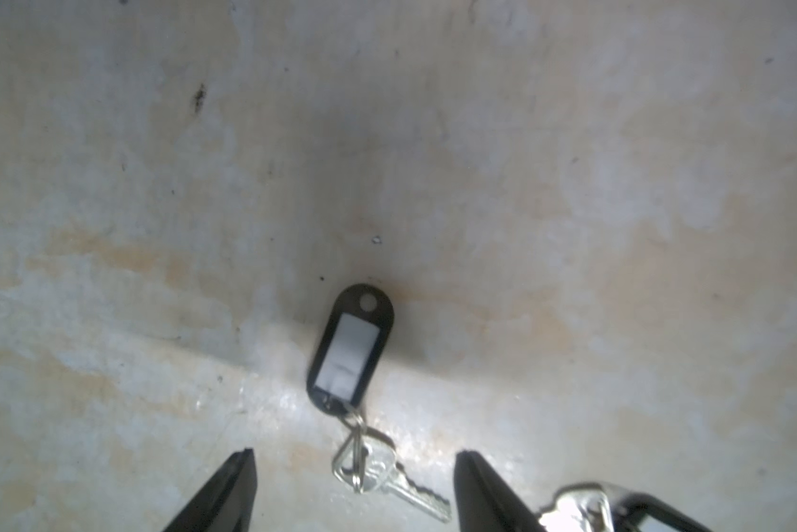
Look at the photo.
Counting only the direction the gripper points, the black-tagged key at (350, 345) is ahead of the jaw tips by 1.3 in.
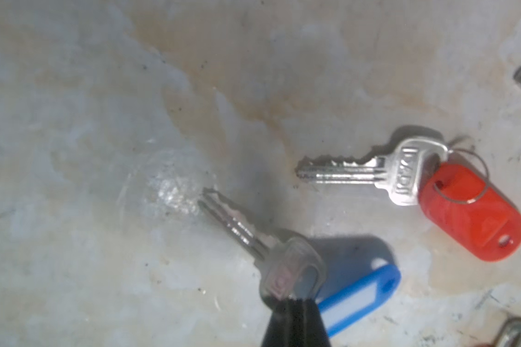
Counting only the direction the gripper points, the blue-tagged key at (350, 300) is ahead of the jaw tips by 0.7 in.
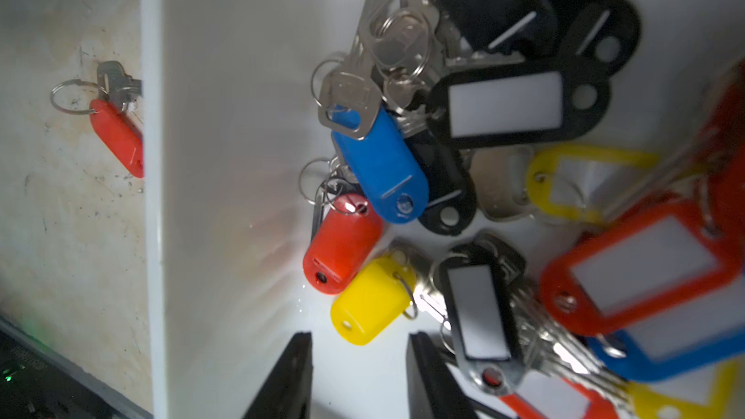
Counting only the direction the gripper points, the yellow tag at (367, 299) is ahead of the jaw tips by 1.0 in.
